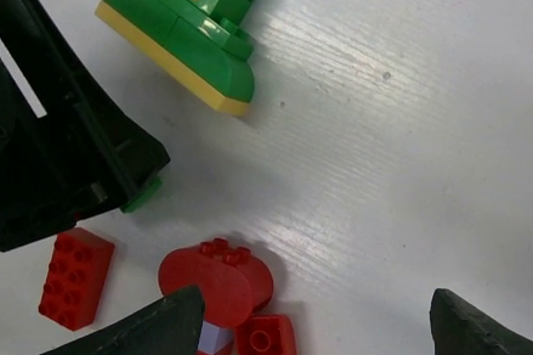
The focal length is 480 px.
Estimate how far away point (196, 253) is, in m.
0.279
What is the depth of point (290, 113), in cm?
28.3
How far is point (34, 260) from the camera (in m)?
0.347
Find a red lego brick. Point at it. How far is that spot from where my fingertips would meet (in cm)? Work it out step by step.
Where the fingertips would meet: at (314, 299), depth ≈ 14.9 cm
Red lego brick: at (80, 260), depth ≈ 31.3 cm
Ahead = object depth - fingertip depth = 31.3 - 14.9 = 16.4 cm
Right of the fingertips ≈ -16.0 cm
Down from the fingertips ≈ -0.5 cm
Distance = √(ahead² + right² + down²) = √(16.4² + (-16.0)² + (-0.5)²) = 22.9 cm
